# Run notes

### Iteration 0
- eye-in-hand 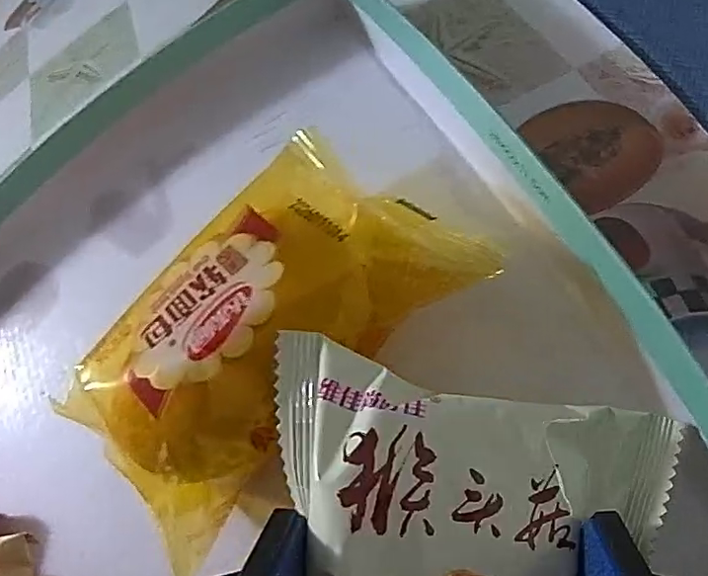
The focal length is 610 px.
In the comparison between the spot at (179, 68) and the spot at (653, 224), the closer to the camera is the spot at (653, 224).

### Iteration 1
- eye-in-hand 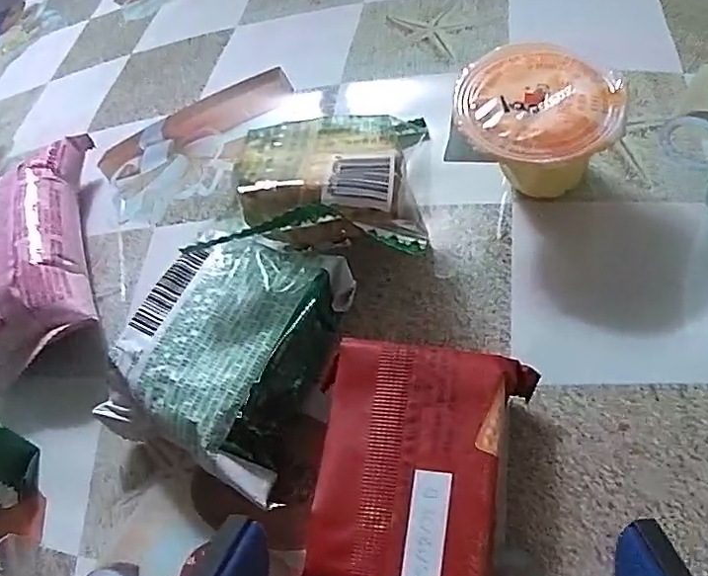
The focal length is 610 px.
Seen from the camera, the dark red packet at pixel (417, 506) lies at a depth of 120 mm.
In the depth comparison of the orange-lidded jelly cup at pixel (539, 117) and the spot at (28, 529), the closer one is the orange-lidded jelly cup at pixel (539, 117).

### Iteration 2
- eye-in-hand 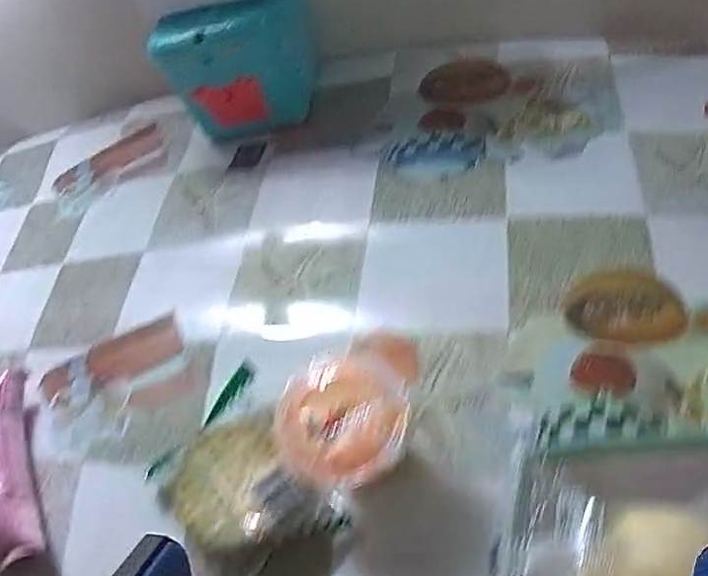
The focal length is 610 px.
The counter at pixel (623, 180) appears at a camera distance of 269 mm.
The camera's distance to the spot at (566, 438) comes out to 208 mm.
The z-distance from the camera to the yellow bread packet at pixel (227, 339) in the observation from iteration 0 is 127 mm.
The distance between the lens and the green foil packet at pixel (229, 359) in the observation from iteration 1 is 152 mm.
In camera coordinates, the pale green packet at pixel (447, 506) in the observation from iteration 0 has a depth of 104 mm.
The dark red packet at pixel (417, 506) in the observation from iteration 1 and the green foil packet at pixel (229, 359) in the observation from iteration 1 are 61 mm apart.
